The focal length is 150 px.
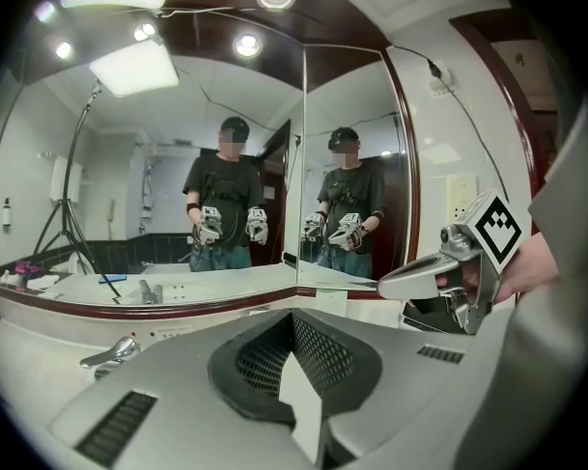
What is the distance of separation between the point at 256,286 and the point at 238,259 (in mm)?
283

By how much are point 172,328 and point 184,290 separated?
44.6 cm

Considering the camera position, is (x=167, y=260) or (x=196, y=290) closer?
(x=196, y=290)

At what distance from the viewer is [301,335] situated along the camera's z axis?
0.088m

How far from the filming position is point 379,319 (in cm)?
37.4

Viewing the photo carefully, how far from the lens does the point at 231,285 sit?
70.9 cm

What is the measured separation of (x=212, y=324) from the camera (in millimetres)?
311

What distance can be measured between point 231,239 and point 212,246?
0.402 ft

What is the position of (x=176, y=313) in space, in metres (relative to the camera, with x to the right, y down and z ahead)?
(-0.278, 0.188, 0.261)

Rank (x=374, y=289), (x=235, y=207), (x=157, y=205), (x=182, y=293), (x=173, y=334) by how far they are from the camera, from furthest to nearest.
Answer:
1. (x=157, y=205)
2. (x=235, y=207)
3. (x=182, y=293)
4. (x=374, y=289)
5. (x=173, y=334)

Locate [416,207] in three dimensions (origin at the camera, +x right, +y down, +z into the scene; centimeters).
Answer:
(39.2, -8.9, 38.4)

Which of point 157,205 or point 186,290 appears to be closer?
point 186,290

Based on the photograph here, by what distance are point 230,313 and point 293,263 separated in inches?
28.05

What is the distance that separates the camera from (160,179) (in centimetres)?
159.0

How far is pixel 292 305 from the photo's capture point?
0.443m

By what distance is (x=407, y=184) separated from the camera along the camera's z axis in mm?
390

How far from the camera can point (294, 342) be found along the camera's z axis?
0.097 metres

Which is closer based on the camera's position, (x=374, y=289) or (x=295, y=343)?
(x=295, y=343)

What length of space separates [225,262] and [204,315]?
2.057 ft

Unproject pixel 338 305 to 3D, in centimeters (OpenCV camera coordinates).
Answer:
(13.3, 20.9, 39.8)

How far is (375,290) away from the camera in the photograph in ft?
1.363

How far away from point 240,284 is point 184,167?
84.18 inches

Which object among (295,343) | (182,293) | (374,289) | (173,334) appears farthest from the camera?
(182,293)
